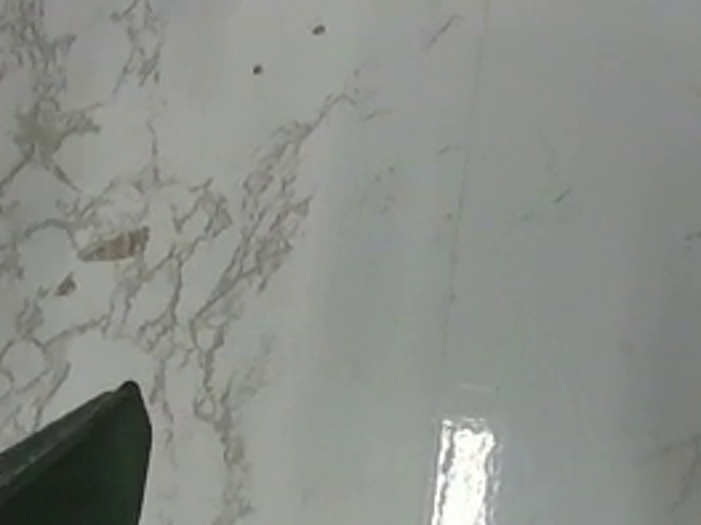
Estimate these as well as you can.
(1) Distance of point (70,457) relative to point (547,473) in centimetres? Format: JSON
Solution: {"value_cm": 16.9}
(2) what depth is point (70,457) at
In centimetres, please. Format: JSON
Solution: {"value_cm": 12.4}
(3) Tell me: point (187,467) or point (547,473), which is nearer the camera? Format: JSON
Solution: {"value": "point (547,473)"}
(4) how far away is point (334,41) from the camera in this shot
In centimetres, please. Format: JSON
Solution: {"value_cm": 31.5}
